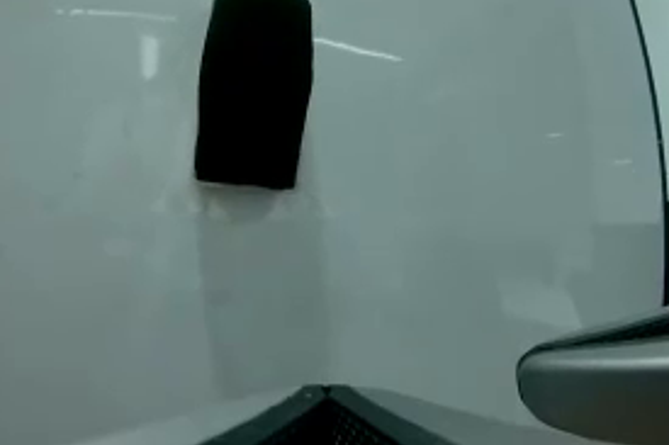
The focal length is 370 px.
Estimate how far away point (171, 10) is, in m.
0.181
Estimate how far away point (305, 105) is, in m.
0.205
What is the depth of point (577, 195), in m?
0.329
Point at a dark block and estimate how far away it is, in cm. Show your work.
Pixel: (256, 81)
Opposite edges: (201, 75), (310, 88)
Size in the image = sqrt((310 - 201)^2 + (88 - 75)^2) = 110 px
Physical size: about 6.0 cm
Depth = focal length * physical size / size in the image = 370 * 6.0 / 110 = 20.2 cm
